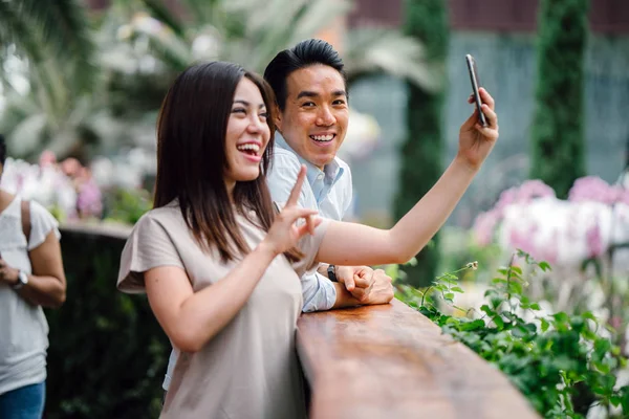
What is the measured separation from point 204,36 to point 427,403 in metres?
15.3

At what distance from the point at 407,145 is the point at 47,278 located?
1395cm

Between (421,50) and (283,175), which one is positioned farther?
(421,50)

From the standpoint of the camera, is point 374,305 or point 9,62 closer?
point 374,305

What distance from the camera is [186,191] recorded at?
220cm

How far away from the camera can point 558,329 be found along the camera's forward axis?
74.2 inches

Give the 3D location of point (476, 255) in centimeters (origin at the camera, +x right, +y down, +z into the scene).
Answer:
(275, 77, 1445)

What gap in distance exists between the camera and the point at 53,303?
3543 millimetres

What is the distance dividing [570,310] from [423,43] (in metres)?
11.1

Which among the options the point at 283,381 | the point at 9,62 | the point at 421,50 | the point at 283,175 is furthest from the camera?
the point at 421,50

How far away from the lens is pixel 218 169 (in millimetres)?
2180

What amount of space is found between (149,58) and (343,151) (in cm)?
567

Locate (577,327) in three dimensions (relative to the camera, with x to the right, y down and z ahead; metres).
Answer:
(0.58, 0.26, 1.88)

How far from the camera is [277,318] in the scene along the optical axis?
6.89 feet

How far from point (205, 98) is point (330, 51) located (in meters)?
0.75

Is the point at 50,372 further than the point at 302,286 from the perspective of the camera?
Yes

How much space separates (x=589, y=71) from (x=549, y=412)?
99.4ft

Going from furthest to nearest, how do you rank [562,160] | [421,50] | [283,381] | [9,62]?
[421,50], [562,160], [9,62], [283,381]

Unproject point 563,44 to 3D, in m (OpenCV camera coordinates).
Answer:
(4.14, -2.75, 14.15)

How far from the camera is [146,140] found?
20328mm

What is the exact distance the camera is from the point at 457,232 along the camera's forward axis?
797 inches

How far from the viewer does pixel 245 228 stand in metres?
2.23

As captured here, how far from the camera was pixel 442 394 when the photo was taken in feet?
4.71
